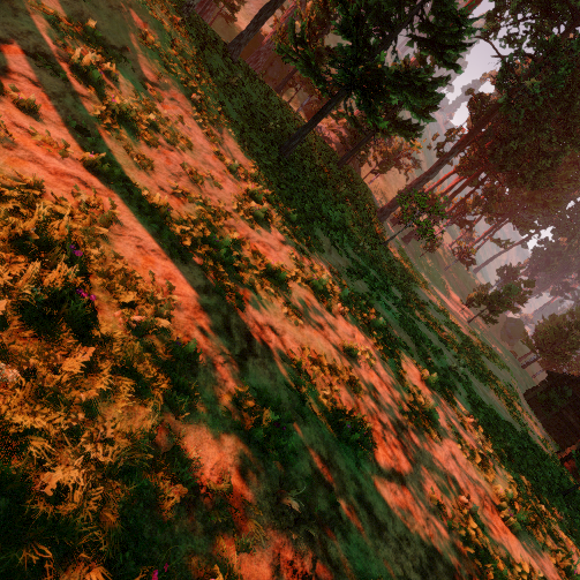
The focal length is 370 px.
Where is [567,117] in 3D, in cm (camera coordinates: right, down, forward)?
(2790, -1742, 3535)

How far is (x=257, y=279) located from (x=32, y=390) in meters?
5.97

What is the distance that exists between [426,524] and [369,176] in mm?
57622

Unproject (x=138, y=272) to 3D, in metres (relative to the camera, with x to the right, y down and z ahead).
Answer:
(-2.16, -0.27, 5.31)

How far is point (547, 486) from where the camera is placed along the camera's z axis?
599 inches

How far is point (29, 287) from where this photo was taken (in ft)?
10.9

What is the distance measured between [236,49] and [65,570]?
73.1ft

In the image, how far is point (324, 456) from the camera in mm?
5869

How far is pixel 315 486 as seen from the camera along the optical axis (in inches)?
202

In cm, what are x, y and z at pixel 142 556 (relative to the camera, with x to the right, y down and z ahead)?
(-107, 191, 285)

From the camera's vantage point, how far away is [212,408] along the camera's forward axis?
14.8 feet

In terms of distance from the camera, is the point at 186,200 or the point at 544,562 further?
the point at 544,562

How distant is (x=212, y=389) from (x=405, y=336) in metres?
12.0

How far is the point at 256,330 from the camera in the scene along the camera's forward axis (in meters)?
7.02

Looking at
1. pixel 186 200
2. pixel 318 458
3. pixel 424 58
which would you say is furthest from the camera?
pixel 424 58

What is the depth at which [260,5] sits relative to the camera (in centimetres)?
4910

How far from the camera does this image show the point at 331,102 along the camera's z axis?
17608 millimetres

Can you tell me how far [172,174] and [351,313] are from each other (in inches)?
276

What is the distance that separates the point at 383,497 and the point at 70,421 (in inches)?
214

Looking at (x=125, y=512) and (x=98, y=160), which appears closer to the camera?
(x=125, y=512)

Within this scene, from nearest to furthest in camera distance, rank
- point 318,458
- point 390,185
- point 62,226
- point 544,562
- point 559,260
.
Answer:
point 62,226 → point 318,458 → point 544,562 → point 390,185 → point 559,260

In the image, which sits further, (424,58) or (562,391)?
(562,391)

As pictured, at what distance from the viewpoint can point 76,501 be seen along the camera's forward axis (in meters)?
2.68
